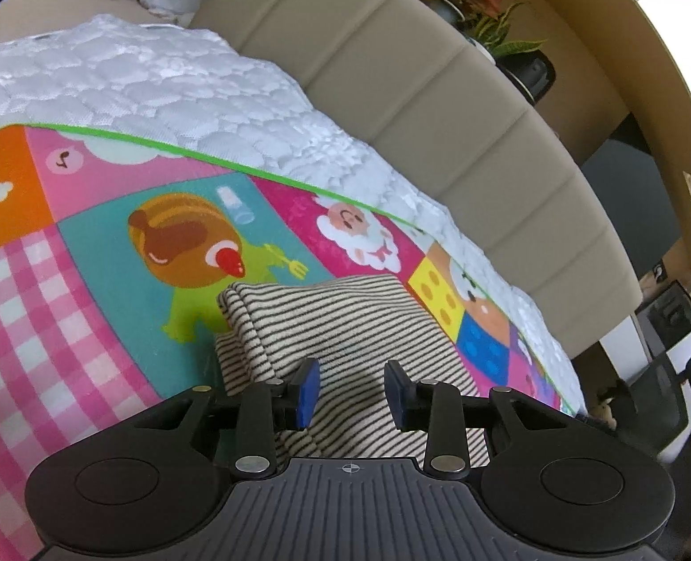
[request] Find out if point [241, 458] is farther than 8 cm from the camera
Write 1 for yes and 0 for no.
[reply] 0
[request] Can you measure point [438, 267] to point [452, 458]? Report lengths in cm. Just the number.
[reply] 40.3
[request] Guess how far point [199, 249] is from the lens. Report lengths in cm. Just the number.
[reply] 20.6
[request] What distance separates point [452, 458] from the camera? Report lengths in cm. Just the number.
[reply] 6.1
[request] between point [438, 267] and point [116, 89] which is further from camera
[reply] point [438, 267]
